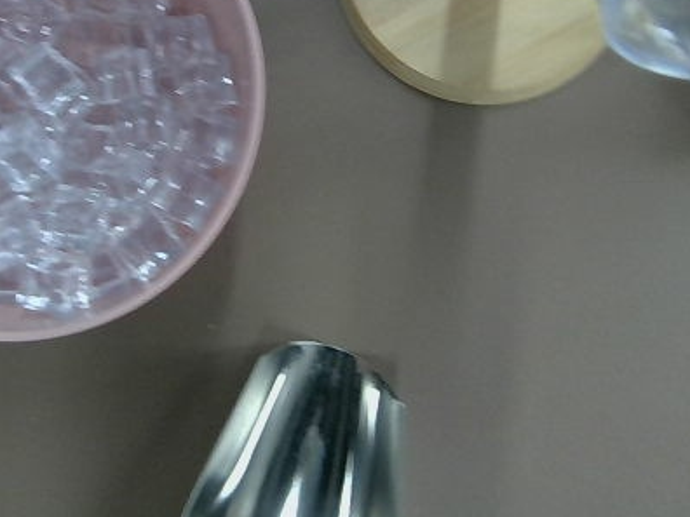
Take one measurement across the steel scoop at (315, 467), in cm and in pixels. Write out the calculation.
True size ~ 9.0 cm
Opposite edges: (208, 462), (398, 472)
Size in the image = sqrt((398 - 208)**2 + (472 - 462)**2) = 190 px
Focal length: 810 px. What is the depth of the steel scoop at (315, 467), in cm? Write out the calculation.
Distance from the camera = focal length * true size / size in the image = 810 * 9.0 / 190 = 38.4 cm
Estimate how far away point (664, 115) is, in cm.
40.2
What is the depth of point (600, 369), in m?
0.390
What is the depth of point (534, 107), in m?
0.405
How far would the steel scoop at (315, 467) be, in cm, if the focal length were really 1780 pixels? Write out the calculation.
Distance from the camera = focal length * true size / size in the image = 1780 * 9.0 / 190 = 84.3 cm
